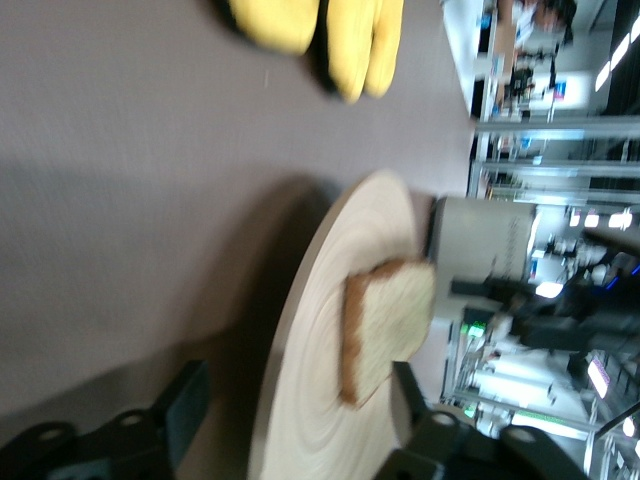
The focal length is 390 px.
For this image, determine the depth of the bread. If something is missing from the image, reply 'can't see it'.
It's 0.346 m away.
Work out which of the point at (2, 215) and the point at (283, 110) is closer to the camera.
The nearer one is the point at (2, 215).
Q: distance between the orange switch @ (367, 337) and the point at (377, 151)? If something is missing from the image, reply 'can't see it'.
can't see it
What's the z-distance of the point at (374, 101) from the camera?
Close to 0.373 m.
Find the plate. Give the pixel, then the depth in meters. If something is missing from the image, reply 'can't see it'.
(340, 260), 0.270 m
